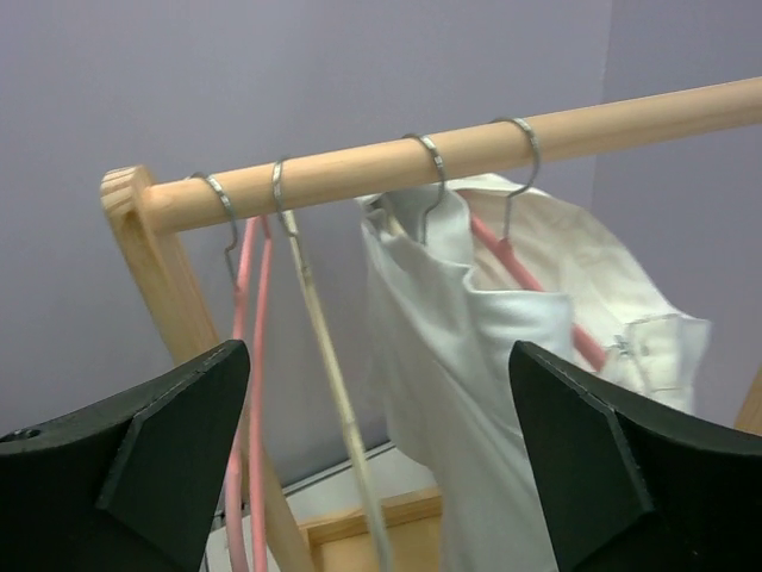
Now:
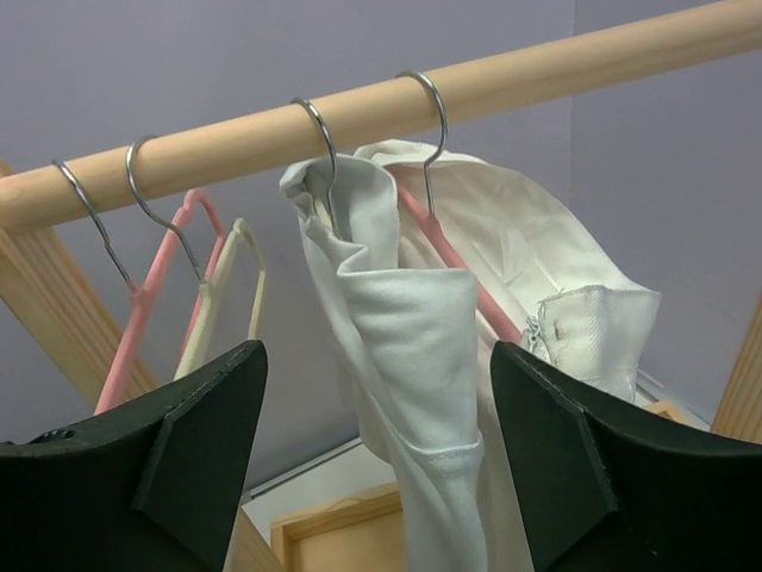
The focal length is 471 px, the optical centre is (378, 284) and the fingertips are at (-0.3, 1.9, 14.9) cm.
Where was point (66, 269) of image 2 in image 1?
[185, 271]
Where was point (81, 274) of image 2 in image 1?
[194, 274]
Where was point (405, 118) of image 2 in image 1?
[504, 156]
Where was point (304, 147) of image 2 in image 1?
[419, 175]
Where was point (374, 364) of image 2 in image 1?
[489, 366]
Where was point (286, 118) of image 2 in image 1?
[407, 149]
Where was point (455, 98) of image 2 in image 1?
[547, 142]
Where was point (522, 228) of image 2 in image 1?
[576, 255]
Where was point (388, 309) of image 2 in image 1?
[515, 322]
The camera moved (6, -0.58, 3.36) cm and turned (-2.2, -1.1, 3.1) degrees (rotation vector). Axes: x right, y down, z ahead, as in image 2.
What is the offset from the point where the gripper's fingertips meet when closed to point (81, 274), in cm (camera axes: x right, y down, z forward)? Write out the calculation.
Match in image 1: (194, 274)
Lens distortion: small
Without the rotation = (194, 274) rotated by (2.2, 1.1, -3.1) degrees = (203, 266)
Shift in x = 203 − 81 = 122 px
Pixels from centre = 203 − 378 = -175 px
Depth = (focal length × move right − pixels from centre × move ahead) ÷ shift = (471 × 6 − (-175) × 3.36) ÷ 122 = (2826 − (-588)) ÷ 122 = 3414 ÷ 122 = 28.0 cm
Right of the camera ≈ -17.9 cm
Down from the camera ≈ -0.6 cm
Offset = (right, down, depth) − fingertips = (-17.9, -0.6, 28.0) − (-0.3, 1.9, 14.9) = (-17.6, -2.5, 13.1) cm
Between the fingers? no
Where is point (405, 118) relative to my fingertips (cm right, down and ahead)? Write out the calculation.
Match in image 1: (504, 156)
Lens distortion: small
Without the rotation = (504, 156) rotated by (2.2, 1.1, -3.1) degrees = (508, 129)
Shift in x = 508 − 405 = 103 px
Pixels from centre = 508 − 378 = 130 px
Depth = (focal length × move right − pixels from centre × move ahead) ÷ shift = (471 × 6 − 130 × 3.36) ÷ 103 = (2826 − 436.8) ÷ 103 = 2389.2 ÷ 103 = 23.2 cm
Right of the camera = (x − centre x) × depth ÷ focal length = (405 − 378) × 23.2 ÷ 471 = 1.3 cm
Down from the camera = (y − centre y) × depth ÷ focal length = (118 − 284) × 23.2 ÷ 471 = -8.2 cm
Offset = (right, down, depth) − fingertips = (1.3, -8.2, 23.2) − (-0.3, 1.9, 14.9) = (1.6, -10.1, 8.3) cm
Between the fingers? no
